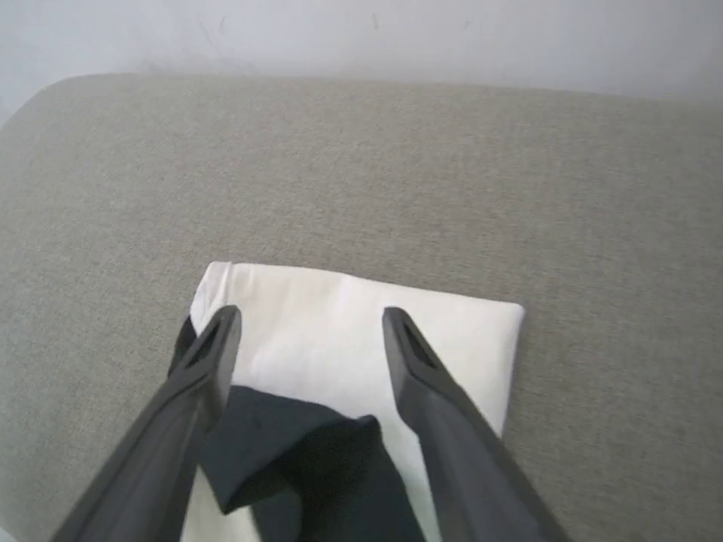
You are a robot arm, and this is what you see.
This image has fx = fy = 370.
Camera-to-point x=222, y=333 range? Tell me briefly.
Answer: 0.093m from the camera.
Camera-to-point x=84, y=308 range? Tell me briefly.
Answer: 0.267m from the camera.
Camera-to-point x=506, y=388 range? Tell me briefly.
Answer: 0.211m from the camera.
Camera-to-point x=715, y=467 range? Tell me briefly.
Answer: 0.198m from the camera.
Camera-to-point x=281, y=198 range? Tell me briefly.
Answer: 0.296m from the camera.
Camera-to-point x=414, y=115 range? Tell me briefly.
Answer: 0.337m from the camera.
